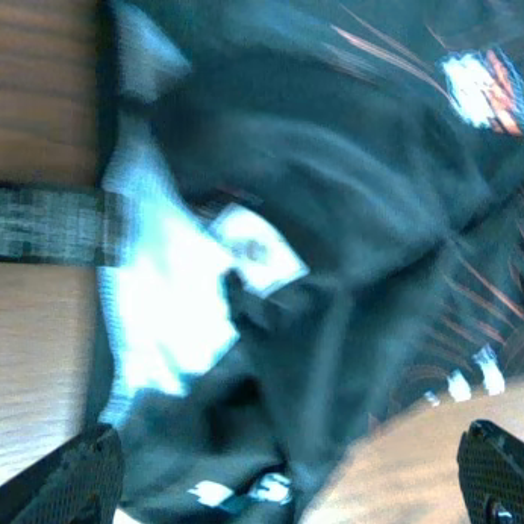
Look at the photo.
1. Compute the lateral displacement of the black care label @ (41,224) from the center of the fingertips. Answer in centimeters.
Left: 9.3 centimeters.
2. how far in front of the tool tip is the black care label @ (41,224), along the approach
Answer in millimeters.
102 millimeters.
